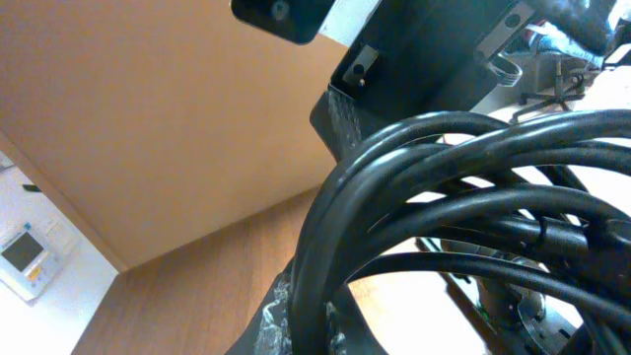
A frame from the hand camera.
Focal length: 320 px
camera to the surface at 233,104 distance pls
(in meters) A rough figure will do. 0.78
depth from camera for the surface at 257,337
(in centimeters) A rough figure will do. 6
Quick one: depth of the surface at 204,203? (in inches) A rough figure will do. 35
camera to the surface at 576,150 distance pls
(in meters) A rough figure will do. 0.08
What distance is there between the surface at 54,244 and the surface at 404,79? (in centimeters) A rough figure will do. 91
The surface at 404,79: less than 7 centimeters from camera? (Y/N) N.
